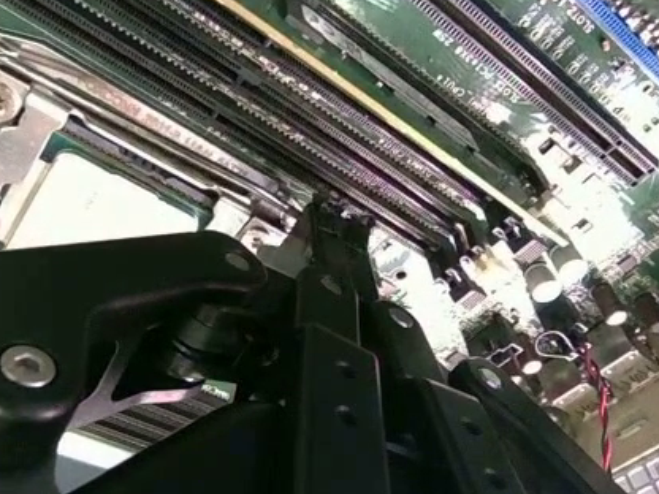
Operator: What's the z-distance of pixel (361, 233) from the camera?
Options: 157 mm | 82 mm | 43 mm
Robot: 157 mm
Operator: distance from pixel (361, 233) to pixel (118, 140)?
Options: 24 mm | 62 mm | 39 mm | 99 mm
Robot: 62 mm
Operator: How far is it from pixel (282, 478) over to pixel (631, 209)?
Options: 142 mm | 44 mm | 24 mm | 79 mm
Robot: 142 mm
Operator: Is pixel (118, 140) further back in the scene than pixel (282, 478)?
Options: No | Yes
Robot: Yes
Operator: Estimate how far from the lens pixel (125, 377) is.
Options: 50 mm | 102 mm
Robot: 102 mm
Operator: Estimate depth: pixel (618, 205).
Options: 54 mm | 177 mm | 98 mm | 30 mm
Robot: 177 mm
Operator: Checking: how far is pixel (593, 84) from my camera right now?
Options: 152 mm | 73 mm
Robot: 152 mm
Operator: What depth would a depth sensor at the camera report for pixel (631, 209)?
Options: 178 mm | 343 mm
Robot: 178 mm
